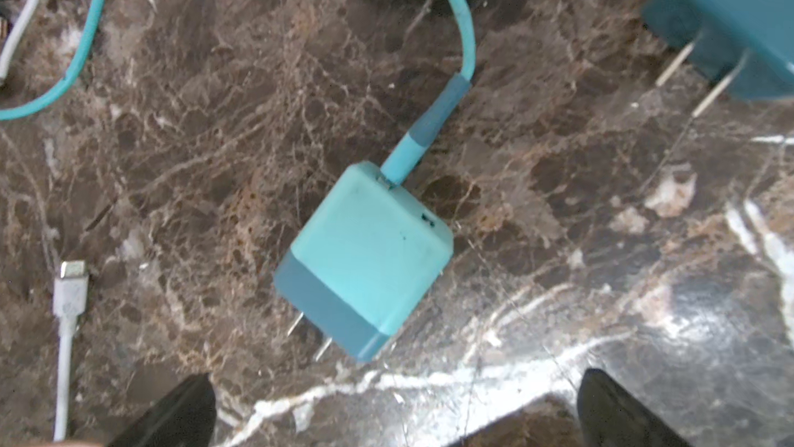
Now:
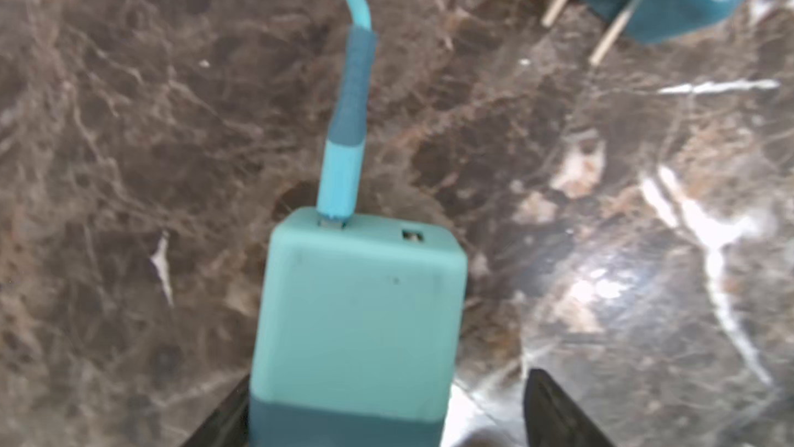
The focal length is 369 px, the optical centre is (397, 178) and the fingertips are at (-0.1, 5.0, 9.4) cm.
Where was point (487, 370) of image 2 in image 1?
[572, 342]
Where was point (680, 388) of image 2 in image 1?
[744, 393]
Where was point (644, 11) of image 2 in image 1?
[742, 78]
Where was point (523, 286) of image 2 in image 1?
[611, 281]
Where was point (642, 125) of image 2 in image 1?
[733, 165]
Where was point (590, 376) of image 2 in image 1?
[660, 365]
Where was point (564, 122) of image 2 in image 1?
[663, 155]
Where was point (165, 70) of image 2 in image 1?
[364, 87]
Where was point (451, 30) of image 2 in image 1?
[577, 76]
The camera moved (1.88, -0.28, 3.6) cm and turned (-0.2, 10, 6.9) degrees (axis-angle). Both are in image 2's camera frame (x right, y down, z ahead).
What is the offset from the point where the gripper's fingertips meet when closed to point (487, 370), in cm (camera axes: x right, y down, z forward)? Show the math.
Match in image 1: (572, 342)
Lens distortion: small
With the camera's turn undone = (572, 342) rotated by (0.2, -10, -6.9) degrees = (515, 313)
Parallax in y = 313 - 370 = -57 px
Pixels from centre = 313 - 178 = 135 px
Depth = (focal length * move down - pixels from centre * move ahead) / parallax = (369 * (-0.28) - 135 * 3.6) / (-57) = (-103.32 - 486) / (-57) = -589.32 / (-57) = 10.3 cm
Right of the camera ~ 2.5 cm
Down from the camera ~ 5.0 cm
Offset = (right, down, depth) - fingertips = (2.5, 5.0, 10.3) - (-0.1, 5.0, 9.4) = (2.6, 0.0, 0.9) cm
Between the fingers? maybe
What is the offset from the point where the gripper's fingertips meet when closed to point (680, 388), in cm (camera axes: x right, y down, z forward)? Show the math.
Match in image 1: (744, 393)
Lens distortion: small
With the camera's turn undone = (744, 393) rotated by (0.2, -10, -6.9) degrees = (657, 329)
Parallax in y = 329 - 388 = -59 px
Pixels from centre = 329 - 178 = 151 px
Depth = (focal length * move down - pixels from centre * move ahead) / parallax = (369 * (-0.28) - 151 * 3.6) / (-59) = (-103.32 - 543.6) / (-59) = -646.92 / (-59) = 11.0 cm
Right of the camera ~ 8.5 cm
Down from the camera ~ 5.9 cm
Offset = (right, down, depth) - fingertips = (8.5, 5.9, 11.0) - (-0.1, 5.0, 9.4) = (8.6, 0.9, 1.6) cm
Between the fingers? no
